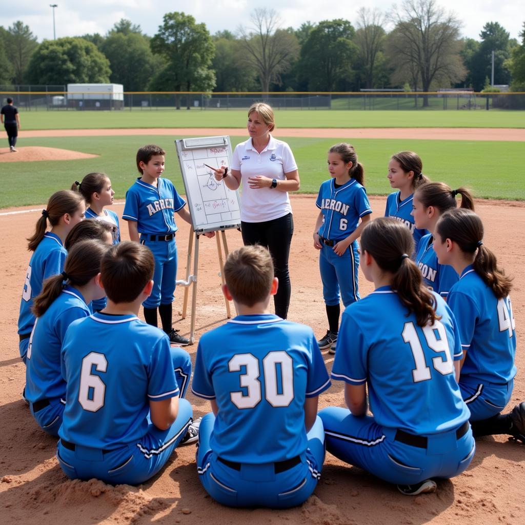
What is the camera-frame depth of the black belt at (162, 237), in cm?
575.0
